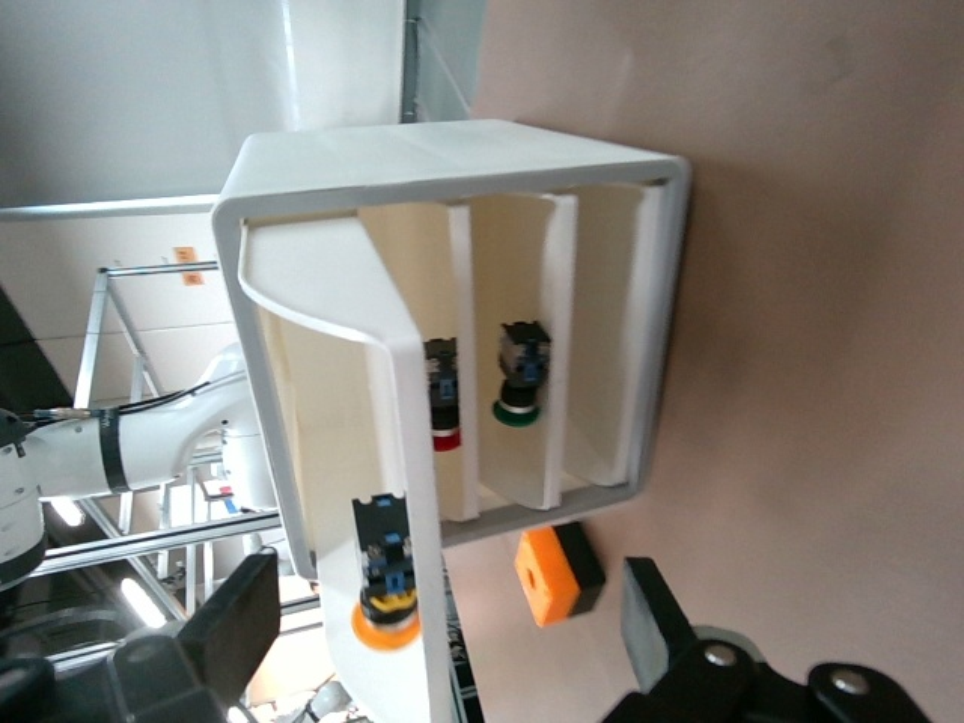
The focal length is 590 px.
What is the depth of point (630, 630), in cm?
14.0
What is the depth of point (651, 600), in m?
0.124
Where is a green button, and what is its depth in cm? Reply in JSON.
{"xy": [520, 378], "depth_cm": 43.3}
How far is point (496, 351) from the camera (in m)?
0.448
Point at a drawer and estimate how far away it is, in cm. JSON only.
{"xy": [408, 392], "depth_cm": 20.3}
